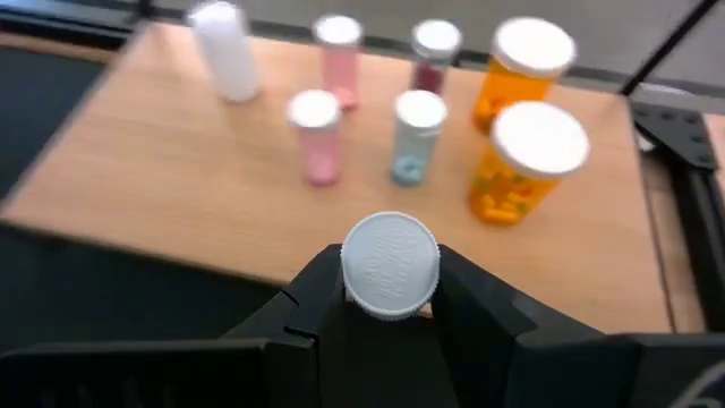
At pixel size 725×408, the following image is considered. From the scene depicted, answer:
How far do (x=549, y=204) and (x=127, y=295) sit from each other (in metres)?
0.286

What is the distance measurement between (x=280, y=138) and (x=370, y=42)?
1.520 metres

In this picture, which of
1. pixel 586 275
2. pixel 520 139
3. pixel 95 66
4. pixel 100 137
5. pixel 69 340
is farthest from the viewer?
pixel 95 66

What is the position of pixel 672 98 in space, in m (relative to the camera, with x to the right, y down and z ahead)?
(1.283, -0.436, 1.506)

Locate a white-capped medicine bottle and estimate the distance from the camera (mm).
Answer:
[390, 263], 98 mm

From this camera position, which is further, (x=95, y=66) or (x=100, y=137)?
(x=95, y=66)

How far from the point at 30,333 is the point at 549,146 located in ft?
1.079

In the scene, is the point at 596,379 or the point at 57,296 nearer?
the point at 596,379

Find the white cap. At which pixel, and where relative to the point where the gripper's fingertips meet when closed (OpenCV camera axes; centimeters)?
[390,305], offset (-0.3, 0.8, -1.4)

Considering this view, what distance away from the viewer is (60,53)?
36.1 centimetres

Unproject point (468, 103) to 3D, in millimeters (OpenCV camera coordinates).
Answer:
(80, -75, 276)

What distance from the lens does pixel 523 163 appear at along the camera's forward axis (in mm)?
172

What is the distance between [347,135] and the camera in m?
0.260

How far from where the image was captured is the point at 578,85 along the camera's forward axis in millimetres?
1521

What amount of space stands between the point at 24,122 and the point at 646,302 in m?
0.487

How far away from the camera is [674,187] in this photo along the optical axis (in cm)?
29.3

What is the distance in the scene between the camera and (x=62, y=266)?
0.258 m

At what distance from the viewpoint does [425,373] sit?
22.7cm

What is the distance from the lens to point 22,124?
320 mm
